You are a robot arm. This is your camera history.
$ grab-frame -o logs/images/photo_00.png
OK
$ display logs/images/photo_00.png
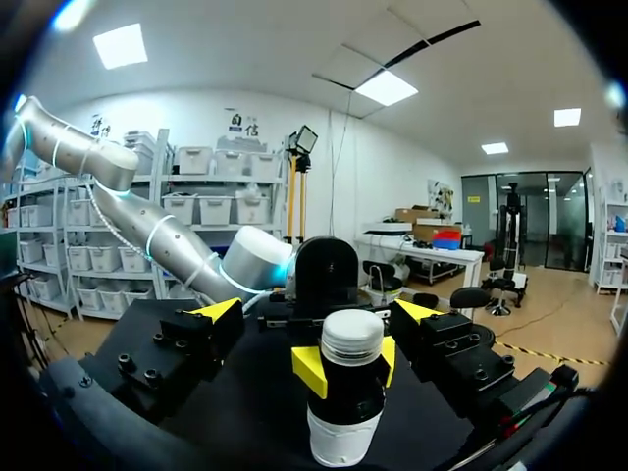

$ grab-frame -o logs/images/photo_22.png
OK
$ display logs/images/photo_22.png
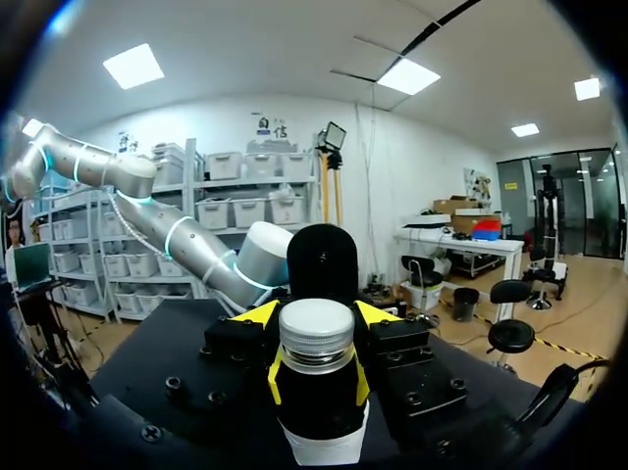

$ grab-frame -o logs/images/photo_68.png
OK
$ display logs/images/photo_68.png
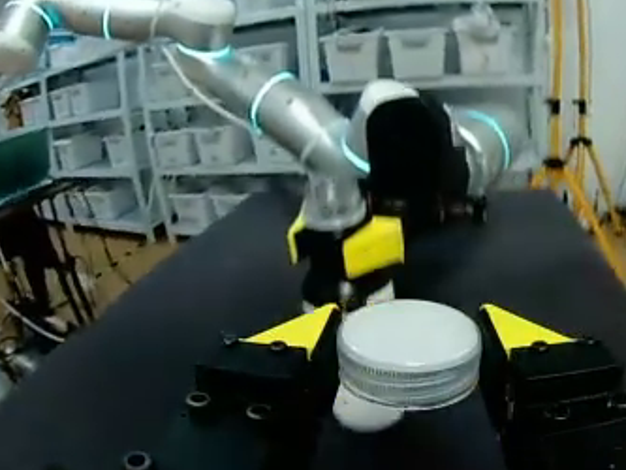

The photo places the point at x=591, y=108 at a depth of 1.75 m.
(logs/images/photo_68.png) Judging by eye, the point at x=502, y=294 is 0.44 m from the camera.
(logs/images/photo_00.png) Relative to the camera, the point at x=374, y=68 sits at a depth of 1.50 m.
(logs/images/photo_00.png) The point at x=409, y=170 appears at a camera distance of 3.11 m.
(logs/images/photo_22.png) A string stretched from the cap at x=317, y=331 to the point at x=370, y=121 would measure 2.81 m.
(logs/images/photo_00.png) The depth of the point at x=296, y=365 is 0.12 m.
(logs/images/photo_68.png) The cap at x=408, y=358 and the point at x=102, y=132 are 3.28 m apart.
